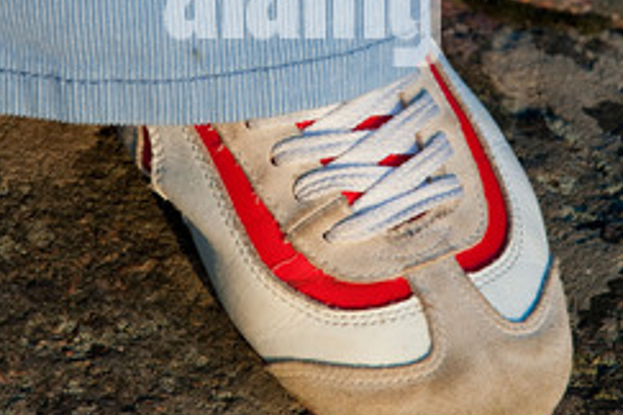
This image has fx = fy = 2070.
Prompt: How far from the camera would you say the red stripe on sneaker @ (319, 277) is?
Response: Maybe 0.622 meters.

Prompt: Need depth of the sneaker @ (383, 262) from the camera.
Response: 0.618 meters from the camera.

